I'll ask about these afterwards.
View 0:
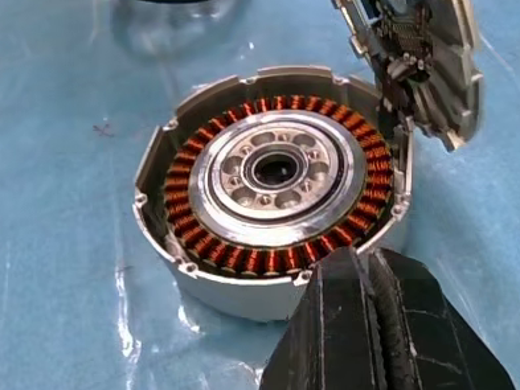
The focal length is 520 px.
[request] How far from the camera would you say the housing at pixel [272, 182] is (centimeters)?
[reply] 18.0
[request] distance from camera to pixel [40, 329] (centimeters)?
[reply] 19.1
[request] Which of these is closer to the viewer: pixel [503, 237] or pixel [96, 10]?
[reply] pixel [503, 237]
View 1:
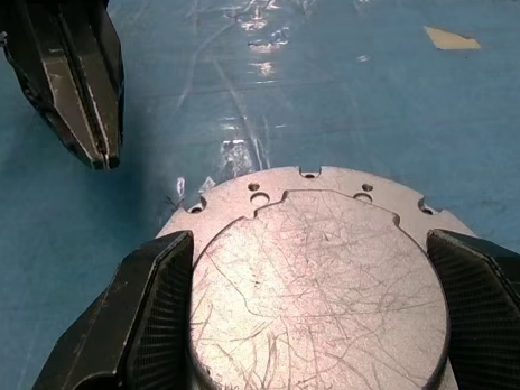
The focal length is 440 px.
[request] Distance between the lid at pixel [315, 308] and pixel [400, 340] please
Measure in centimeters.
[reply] 1.7
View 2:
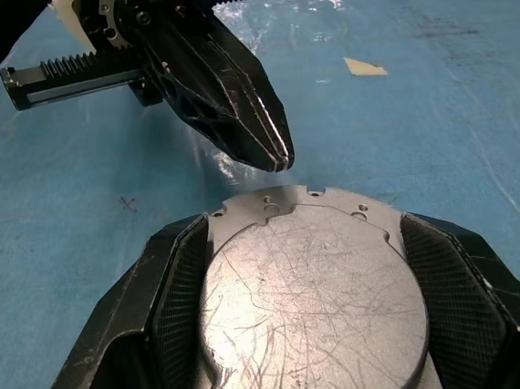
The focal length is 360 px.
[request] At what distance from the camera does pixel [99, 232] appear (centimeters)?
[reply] 16.3
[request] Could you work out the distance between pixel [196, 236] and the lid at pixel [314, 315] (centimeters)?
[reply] 3.4
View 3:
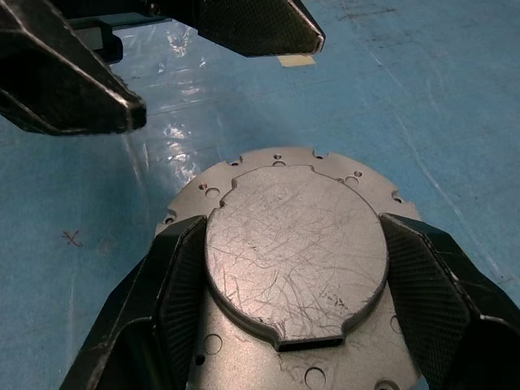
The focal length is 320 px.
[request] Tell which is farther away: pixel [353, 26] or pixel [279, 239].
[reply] pixel [353, 26]
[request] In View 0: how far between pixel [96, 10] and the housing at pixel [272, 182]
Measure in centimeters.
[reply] 20.1
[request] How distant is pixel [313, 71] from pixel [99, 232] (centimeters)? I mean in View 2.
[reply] 17.7
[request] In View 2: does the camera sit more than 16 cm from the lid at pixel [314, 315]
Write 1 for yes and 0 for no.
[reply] 0
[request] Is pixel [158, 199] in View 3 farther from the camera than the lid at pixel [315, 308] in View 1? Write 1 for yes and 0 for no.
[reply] 1
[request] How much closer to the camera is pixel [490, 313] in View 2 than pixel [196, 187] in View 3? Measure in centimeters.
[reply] 5.1
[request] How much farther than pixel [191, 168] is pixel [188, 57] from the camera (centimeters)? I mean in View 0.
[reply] 8.5
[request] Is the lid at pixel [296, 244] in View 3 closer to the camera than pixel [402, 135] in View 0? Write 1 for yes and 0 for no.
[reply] 1
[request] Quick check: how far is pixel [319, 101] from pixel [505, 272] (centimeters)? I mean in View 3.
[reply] 13.2
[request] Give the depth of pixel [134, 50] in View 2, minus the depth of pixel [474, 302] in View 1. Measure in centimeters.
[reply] 5.3
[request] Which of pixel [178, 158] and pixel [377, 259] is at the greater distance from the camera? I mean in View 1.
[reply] pixel [178, 158]
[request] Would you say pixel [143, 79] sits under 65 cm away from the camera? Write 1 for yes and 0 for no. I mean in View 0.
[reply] 1
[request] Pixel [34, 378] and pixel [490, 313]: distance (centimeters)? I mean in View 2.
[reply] 13.6
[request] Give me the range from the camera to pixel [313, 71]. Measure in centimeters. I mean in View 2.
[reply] 25.5
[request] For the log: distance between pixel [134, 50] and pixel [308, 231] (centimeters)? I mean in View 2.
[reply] 9.5
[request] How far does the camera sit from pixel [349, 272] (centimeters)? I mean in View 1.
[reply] 9.2
